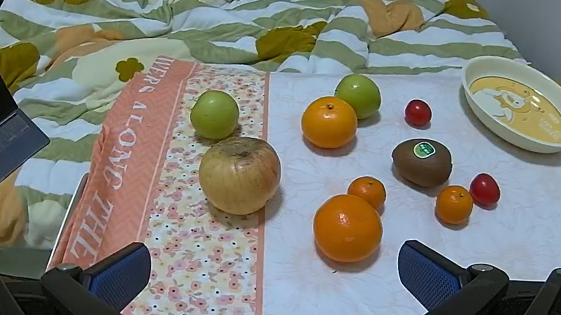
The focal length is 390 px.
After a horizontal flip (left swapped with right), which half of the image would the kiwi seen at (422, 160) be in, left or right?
Left
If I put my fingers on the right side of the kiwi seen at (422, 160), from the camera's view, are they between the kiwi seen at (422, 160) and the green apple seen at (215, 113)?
No
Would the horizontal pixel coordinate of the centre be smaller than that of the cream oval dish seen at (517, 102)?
Yes
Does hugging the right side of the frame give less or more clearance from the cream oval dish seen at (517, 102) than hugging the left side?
Less
